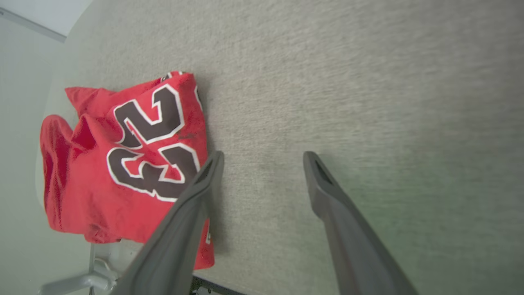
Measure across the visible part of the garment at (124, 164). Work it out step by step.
True span ≈ 13.6 cm
Endpoints: (120, 91), (129, 239)
Apparent span = √((129 - 120)² + (239 - 91)²) = 148 px
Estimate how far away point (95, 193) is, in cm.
17.9
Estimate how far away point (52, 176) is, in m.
0.209
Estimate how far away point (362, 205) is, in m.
0.106
